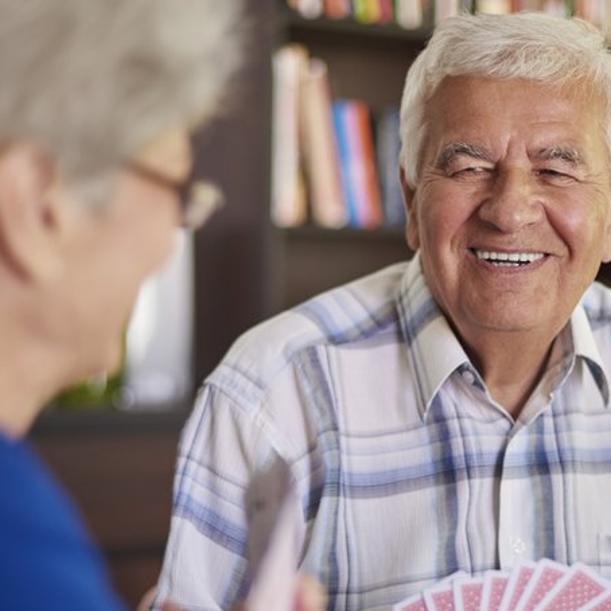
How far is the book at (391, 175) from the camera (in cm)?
401.6
